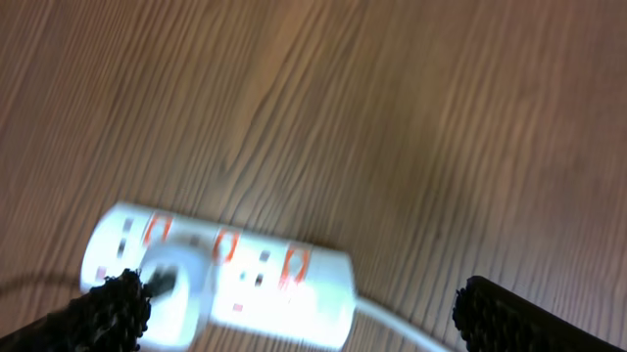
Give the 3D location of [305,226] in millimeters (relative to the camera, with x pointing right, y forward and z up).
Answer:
(-4, 260, -42)

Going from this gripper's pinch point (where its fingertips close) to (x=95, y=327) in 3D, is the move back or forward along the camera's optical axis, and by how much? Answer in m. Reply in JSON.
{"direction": "back", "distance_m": 0.024}

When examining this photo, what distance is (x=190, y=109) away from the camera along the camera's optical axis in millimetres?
278

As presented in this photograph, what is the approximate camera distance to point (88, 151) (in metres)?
0.279

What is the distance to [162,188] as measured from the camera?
0.888ft

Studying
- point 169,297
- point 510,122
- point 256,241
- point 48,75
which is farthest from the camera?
point 48,75

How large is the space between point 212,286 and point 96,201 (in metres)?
0.136

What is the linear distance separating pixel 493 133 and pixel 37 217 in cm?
39.6

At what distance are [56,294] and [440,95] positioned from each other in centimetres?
36.6

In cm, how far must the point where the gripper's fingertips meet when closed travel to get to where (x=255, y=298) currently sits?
15.3

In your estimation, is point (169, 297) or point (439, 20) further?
point (439, 20)

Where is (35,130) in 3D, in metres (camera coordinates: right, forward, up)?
(-0.247, 0.283, 0.040)

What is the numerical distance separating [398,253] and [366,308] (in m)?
0.049

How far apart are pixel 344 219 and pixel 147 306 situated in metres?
0.183

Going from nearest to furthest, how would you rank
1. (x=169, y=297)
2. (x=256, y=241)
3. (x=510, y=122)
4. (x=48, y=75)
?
(x=169, y=297) < (x=256, y=241) < (x=510, y=122) < (x=48, y=75)

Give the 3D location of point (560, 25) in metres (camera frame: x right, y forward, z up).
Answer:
(0.214, 0.269, 0.127)

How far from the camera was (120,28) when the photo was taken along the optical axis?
0.958ft

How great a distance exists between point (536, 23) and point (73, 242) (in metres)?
0.440

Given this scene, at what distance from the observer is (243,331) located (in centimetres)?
25.4

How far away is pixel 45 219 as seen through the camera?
273 millimetres

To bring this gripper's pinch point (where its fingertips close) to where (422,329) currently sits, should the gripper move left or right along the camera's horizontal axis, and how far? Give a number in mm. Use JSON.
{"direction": "right", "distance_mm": 88}

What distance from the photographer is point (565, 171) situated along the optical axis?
25.5 centimetres

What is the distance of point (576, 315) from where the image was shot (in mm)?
242

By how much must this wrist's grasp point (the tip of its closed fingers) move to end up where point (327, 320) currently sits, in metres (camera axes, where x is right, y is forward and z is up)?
(0.013, 0.135, -0.071)

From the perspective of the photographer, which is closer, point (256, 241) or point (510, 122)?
point (256, 241)

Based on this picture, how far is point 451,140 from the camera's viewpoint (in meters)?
0.264

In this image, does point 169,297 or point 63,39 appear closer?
point 169,297
